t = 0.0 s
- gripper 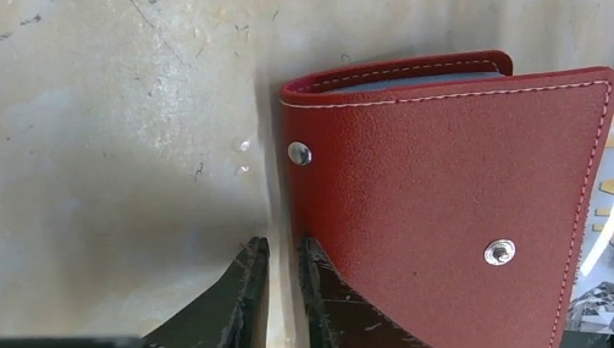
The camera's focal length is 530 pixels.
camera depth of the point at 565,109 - 13 cm
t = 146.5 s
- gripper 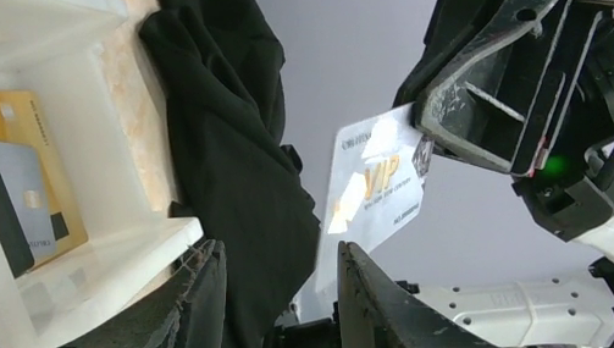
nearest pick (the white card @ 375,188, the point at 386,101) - The white card @ 375,188
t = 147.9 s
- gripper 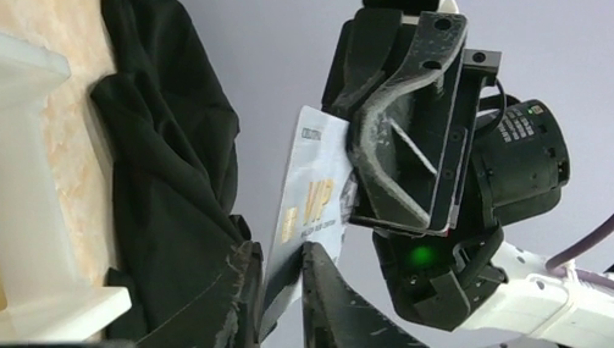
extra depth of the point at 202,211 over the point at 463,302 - 12 cm
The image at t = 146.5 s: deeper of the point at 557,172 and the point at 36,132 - The point at 557,172
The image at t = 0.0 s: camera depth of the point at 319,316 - 9 cm
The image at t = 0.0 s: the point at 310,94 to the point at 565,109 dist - 6 cm
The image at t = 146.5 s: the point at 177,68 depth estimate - 45 cm
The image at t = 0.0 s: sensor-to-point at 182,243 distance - 14 cm
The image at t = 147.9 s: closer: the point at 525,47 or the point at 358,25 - The point at 358,25
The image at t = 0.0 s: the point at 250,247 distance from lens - 14 cm
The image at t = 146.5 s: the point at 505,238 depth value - 81 cm
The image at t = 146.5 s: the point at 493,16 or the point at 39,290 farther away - The point at 493,16
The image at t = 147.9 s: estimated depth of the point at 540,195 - 33 cm
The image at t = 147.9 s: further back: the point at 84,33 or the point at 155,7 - The point at 155,7
